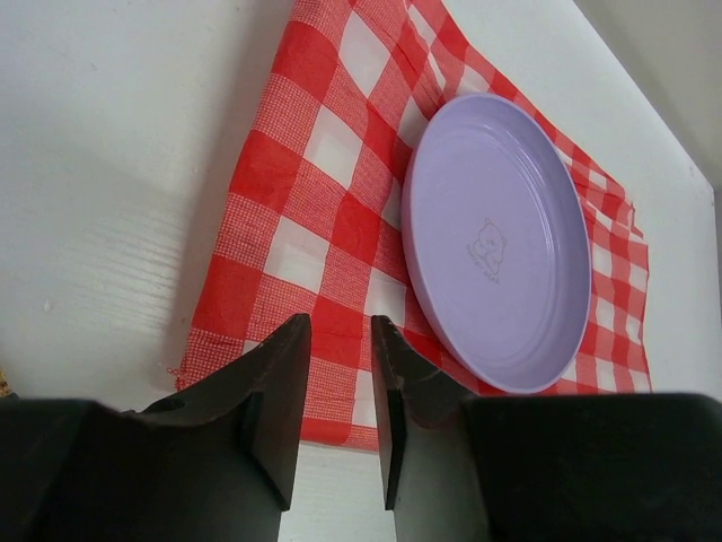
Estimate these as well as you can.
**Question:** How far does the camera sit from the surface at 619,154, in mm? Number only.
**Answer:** 497

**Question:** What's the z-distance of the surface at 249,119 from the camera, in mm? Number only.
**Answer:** 219

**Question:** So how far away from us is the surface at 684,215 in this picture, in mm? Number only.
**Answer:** 613

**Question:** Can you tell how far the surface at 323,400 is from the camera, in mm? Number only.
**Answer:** 201

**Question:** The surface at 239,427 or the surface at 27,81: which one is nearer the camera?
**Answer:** surface at 239,427

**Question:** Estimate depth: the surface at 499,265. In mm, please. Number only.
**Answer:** 314

